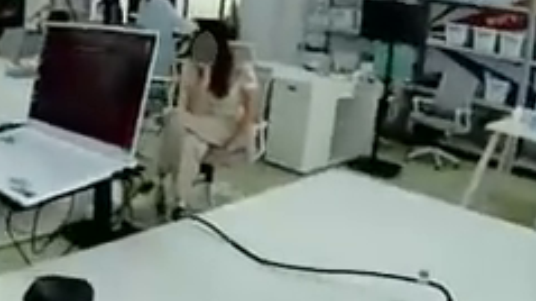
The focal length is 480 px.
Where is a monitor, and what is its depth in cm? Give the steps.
Position in the image: (93, 79)
Edge pixels: (81, 135), (103, 27)
Size in the image = sqrt((103 - 81)^2 + (135 - 27)^2) = 110 px
Physical size: about 22.4 cm
Depth = focal length * physical size / size in the image = 480 * 22.4 / 110 = 97.7 cm
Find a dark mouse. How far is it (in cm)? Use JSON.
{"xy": [52, 293], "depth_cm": 59.2}
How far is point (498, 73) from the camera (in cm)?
497.1
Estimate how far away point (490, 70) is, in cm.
505.0
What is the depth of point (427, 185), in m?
3.93
